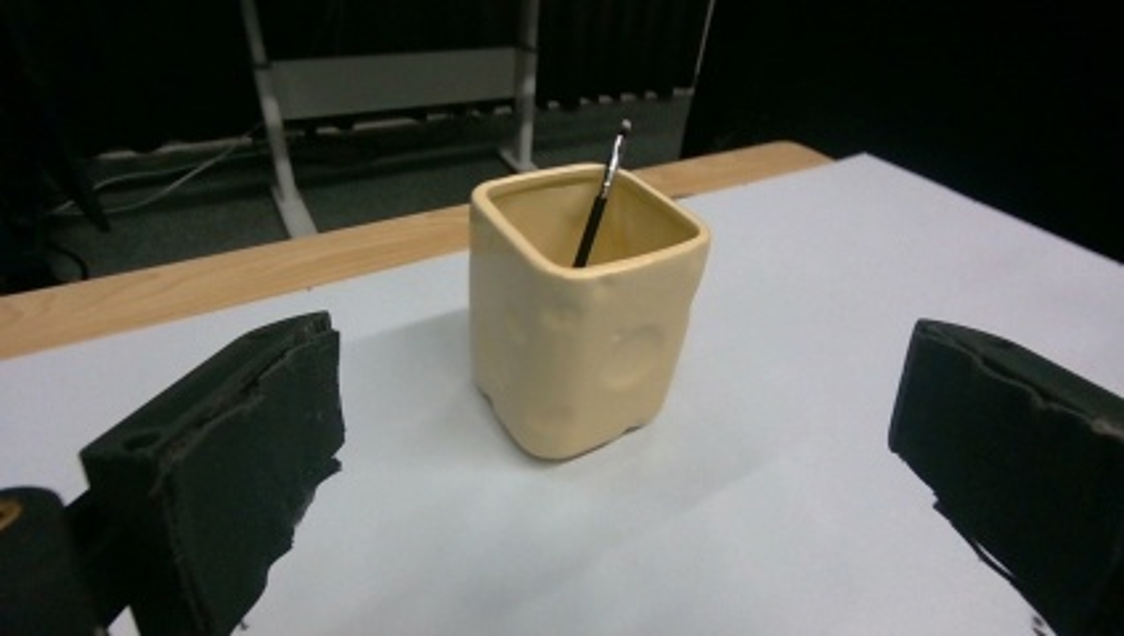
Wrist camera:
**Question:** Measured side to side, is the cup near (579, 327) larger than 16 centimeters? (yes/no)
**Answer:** no

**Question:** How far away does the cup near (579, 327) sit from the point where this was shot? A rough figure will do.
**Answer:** Depth: 22 centimeters.

